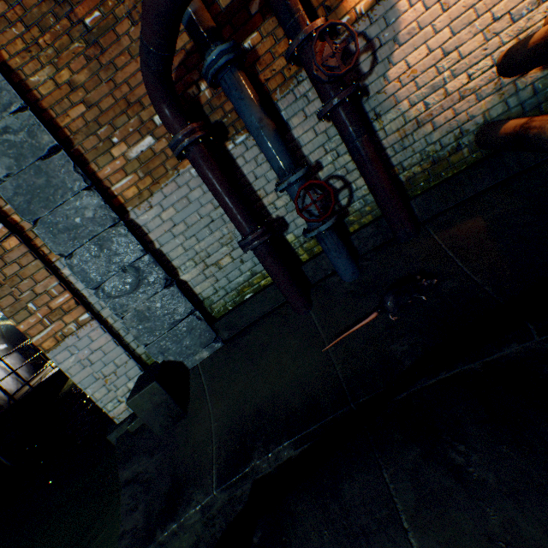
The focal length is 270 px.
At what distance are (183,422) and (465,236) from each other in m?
3.03

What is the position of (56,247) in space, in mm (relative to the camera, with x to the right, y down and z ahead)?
(-2032, -243, 2555)

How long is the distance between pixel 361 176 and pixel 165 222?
2.04m

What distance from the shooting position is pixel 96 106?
8.38 feet

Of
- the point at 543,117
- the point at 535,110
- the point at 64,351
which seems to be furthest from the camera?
the point at 64,351

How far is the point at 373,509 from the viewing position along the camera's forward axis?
4.39 feet

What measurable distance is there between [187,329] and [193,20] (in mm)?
2661

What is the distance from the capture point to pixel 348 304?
2566 mm

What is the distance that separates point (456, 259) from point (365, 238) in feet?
2.73

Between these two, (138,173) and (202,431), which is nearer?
(202,431)

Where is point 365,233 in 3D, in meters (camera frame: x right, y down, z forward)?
(0.93, -0.41, 2.79)

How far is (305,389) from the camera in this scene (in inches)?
84.8

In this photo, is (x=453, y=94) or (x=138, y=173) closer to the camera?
(x=453, y=94)

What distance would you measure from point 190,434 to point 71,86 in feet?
11.0

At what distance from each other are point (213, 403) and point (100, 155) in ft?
8.58

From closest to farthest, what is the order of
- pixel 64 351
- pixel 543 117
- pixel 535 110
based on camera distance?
1. pixel 543 117
2. pixel 535 110
3. pixel 64 351

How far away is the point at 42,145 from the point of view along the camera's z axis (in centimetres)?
240

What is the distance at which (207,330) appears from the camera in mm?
2945

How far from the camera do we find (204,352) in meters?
2.98

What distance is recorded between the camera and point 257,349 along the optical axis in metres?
2.78

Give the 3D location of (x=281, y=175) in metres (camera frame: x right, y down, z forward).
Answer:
(0.06, -0.88, 2.44)

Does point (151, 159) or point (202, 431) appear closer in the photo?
point (202, 431)

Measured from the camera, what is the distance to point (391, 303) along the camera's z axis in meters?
2.13
